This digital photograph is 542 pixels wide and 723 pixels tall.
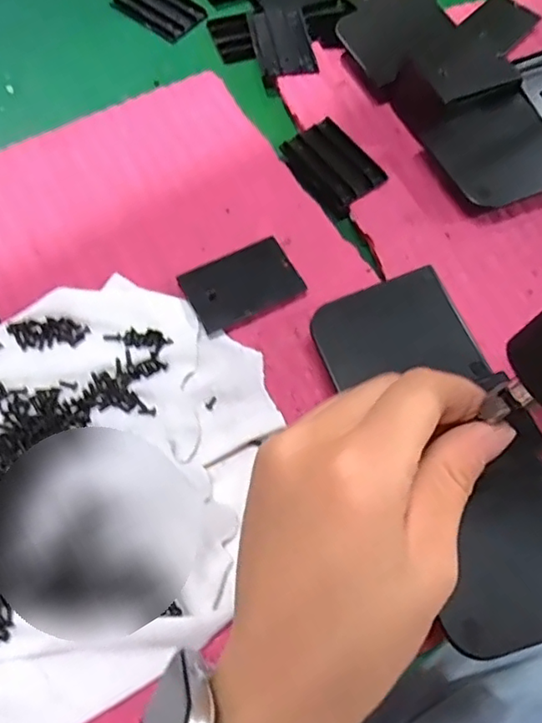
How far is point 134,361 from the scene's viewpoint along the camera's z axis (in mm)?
275

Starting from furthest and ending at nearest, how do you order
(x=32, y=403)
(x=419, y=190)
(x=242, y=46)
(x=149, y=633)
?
(x=242, y=46)
(x=419, y=190)
(x=32, y=403)
(x=149, y=633)

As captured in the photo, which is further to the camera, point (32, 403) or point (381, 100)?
point (381, 100)

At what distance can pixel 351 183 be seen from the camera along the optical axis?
0.325m

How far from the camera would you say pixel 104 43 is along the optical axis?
378 millimetres

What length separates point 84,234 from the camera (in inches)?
12.16

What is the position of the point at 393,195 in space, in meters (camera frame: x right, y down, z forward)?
(0.068, -0.092, 0.328)

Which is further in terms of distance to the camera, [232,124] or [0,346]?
[232,124]

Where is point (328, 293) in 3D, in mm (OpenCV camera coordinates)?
(29, -34, 302)

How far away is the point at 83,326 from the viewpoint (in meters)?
0.284

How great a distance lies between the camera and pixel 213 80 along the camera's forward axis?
14.04 inches

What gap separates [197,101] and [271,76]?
4.9 centimetres

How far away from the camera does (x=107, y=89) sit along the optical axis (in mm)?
364

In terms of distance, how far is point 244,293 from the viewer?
293 millimetres

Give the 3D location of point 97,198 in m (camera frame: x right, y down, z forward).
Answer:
(-0.093, -0.087, 0.319)

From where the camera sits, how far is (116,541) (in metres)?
0.240

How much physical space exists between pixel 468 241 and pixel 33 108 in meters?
0.263

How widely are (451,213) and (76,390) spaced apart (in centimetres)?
21.8

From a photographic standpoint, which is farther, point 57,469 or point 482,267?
point 482,267

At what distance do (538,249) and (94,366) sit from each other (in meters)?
0.237

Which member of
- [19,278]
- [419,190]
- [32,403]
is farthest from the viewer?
[419,190]

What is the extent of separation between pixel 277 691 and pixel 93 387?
15.4 centimetres

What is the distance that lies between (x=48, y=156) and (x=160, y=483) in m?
0.198
